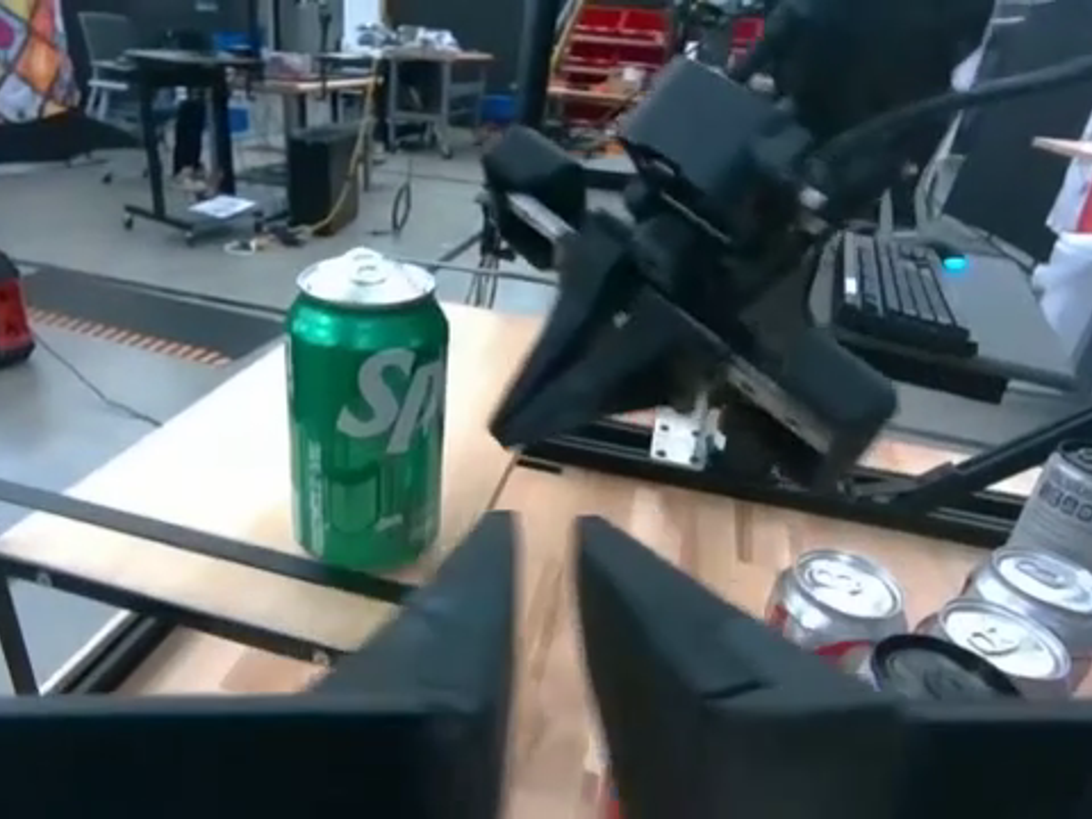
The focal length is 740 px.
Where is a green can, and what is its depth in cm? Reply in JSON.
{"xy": [365, 319], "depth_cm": 25.7}
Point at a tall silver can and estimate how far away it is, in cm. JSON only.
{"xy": [1031, 581], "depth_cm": 38.6}
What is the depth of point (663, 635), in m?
0.07
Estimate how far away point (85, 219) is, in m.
4.25
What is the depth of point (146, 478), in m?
0.37
